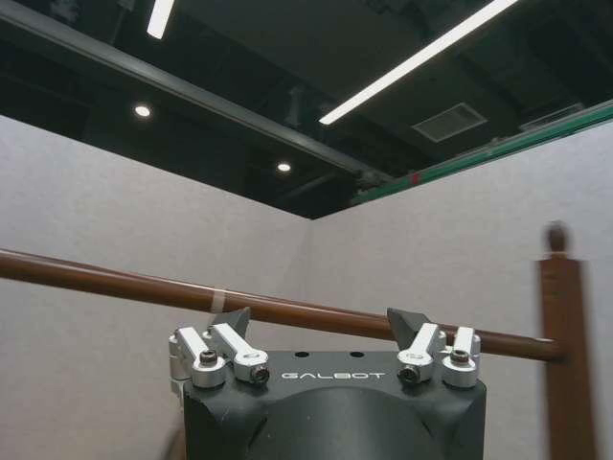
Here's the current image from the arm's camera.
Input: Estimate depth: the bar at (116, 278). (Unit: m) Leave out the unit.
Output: 0.32
